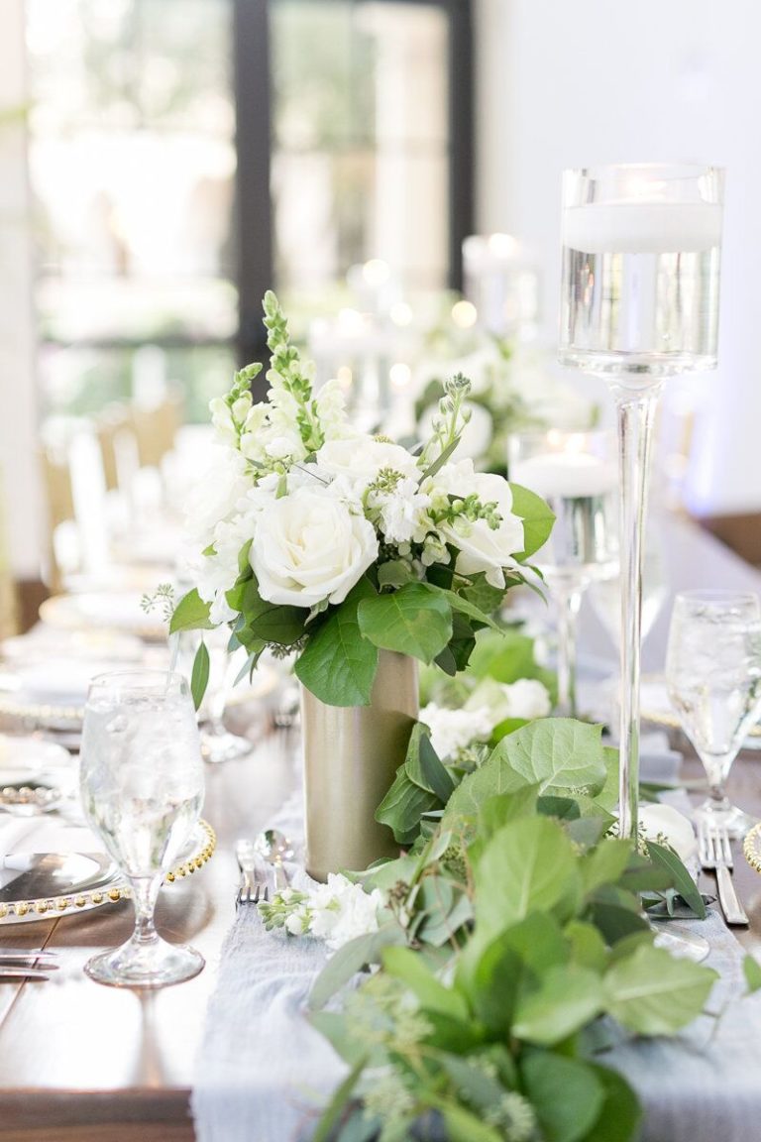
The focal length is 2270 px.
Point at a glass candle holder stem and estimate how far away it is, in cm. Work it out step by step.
Location: (631, 580)
Edge pixels: (627, 834), (634, 389)
Span in pixels = √((634 − 627)² + (834 − 389)²) = 445 px
Physical span ≈ 26.9 cm
Depth = focal length × physical span ÷ span in pixels = 2270 × 26.9 ÷ 445 = 137.2 cm
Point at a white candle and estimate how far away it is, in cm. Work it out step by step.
Location: (642, 227)
Edge pixels: (563, 228), (720, 225)
Span in pixels = √((720 − 563)² + (228 − 225)²) = 157 px
Physical span ≈ 9.2 cm
Depth = focal length × physical span ÷ span in pixels = 2270 × 9.2 ÷ 157 = 133.0 cm
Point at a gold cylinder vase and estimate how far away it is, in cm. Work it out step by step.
Location: (354, 768)
Edge pixels: (324, 878), (385, 652)
Span in pixels = √((385 − 324)² + (878 − 652)²) = 234 px
Physical span ≈ 14.9 cm
Depth = focal length × physical span ÷ span in pixels = 2270 × 14.9 ÷ 234 = 144.5 cm
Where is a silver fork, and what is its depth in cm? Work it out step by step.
Location: (721, 866)
Edge pixels: (701, 818), (737, 923)
Span in pixels = √((737 − 701)² + (923 − 818)²) = 111 px
Physical span ≈ 7.4 cm
Depth = focal length × physical span ÷ span in pixels = 2270 × 7.4 ÷ 111 = 151.3 cm
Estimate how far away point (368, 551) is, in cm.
137.4
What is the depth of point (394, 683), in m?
1.452
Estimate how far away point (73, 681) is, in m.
1.969
